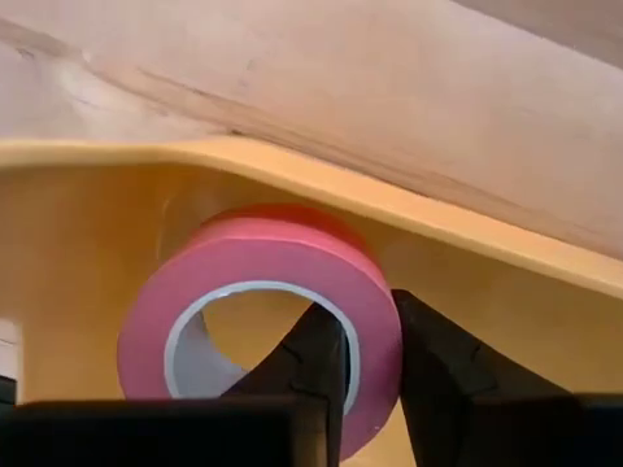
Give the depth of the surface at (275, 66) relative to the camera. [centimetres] The surface at (275, 66) sits about 12.2 centimetres away.
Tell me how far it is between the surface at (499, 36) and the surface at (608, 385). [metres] roughly 0.128 metres
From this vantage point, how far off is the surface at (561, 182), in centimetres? About 12.3 centimetres from the camera.
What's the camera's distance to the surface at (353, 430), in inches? That's 3.6 inches.
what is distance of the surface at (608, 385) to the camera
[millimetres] Approximately 146 millimetres.
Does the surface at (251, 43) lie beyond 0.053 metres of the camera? Yes
